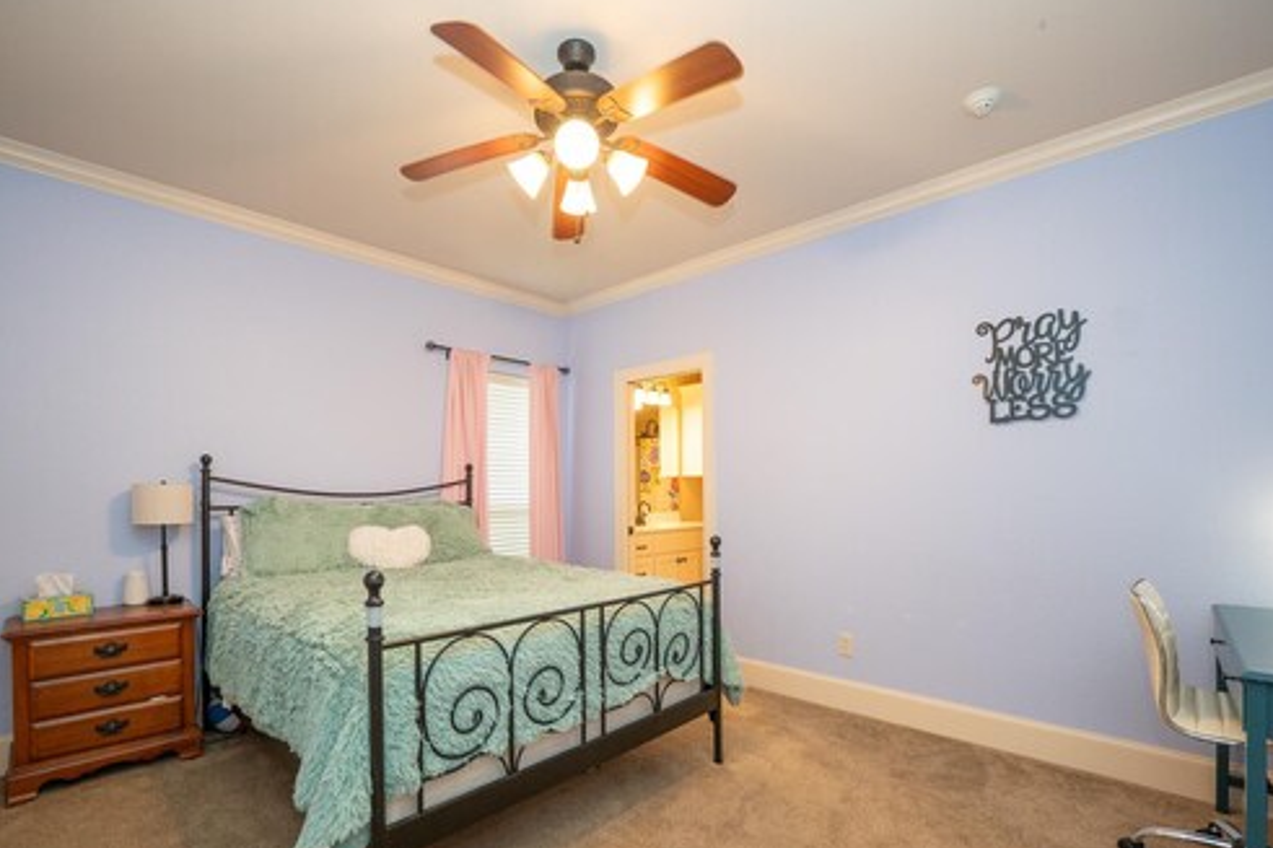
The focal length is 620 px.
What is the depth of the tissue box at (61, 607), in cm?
284.0
